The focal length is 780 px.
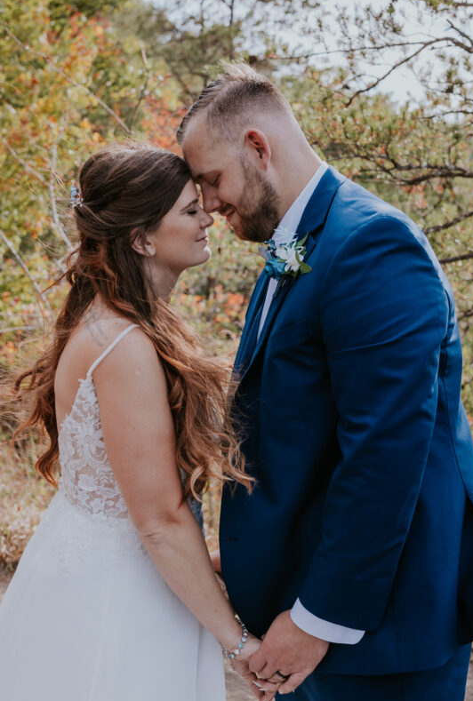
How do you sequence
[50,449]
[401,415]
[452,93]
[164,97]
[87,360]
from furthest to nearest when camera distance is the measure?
[164,97], [452,93], [50,449], [87,360], [401,415]

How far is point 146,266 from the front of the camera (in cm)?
233

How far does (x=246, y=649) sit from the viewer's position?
7.01ft

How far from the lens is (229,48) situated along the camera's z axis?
469 inches

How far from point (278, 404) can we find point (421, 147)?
3314 mm

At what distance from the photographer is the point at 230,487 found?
84.9 inches

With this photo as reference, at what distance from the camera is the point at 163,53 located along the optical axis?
13.5 meters

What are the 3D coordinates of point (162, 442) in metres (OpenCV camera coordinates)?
(-0.20, 0.24, 2.06)

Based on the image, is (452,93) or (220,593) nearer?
(220,593)

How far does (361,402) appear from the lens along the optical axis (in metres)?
1.83

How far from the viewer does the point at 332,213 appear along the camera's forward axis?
209 cm

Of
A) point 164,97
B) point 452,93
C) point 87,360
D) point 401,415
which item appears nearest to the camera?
point 401,415

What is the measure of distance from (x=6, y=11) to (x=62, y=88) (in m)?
0.95

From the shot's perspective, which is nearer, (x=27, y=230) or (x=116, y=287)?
(x=116, y=287)

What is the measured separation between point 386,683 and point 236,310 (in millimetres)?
5468

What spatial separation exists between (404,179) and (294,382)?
128 inches

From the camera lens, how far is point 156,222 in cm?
229

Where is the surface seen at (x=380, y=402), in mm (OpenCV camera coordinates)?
(333, 119, 1805)

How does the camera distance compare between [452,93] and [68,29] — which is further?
[68,29]

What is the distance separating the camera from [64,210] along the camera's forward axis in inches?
122

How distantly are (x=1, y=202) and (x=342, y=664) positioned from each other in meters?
7.27

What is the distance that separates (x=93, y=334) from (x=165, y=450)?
14.9 inches

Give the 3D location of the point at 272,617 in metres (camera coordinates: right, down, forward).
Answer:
(0.10, 0.73, 2.13)
